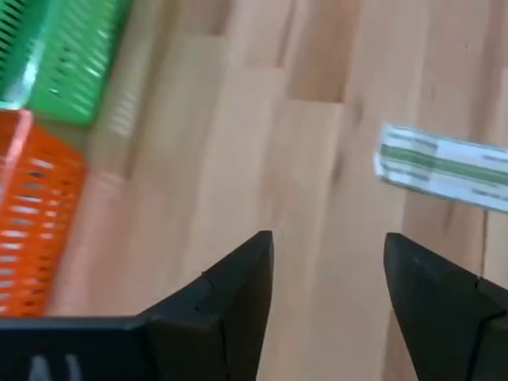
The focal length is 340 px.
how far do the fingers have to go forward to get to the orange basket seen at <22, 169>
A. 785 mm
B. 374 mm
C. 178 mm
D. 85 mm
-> D
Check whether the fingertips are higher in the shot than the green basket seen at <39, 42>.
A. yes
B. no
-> B
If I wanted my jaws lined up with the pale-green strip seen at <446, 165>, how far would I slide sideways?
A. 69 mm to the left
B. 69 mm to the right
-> B
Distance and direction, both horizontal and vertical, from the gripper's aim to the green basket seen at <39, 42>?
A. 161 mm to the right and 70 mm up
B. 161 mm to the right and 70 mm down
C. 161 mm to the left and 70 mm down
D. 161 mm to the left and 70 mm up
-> D
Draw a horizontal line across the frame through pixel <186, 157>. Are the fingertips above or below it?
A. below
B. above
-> A
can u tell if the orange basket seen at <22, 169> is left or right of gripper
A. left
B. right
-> A
